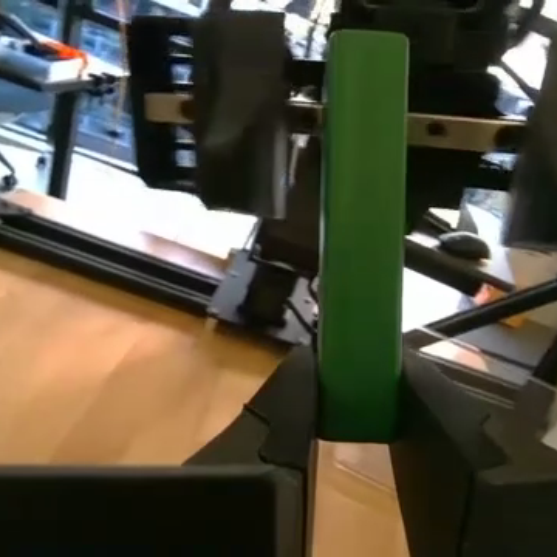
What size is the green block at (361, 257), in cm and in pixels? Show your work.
Real span ≈ 7.6 cm
Edges: (357, 440), (367, 31)
Span in pixels = √((367 - 357)² + (440 - 31)²) = 409 px
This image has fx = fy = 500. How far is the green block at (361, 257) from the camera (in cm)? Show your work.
Distance = focal length × real span / span in pixels = 500 × 7.6 / 409 = 9.3 cm
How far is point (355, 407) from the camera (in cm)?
9.1
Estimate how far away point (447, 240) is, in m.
0.996
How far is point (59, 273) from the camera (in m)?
0.590
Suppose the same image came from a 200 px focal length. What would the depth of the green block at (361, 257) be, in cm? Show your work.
Distance = focal length × real span / span in pixels = 200 × 7.6 / 409 = 3.7 cm
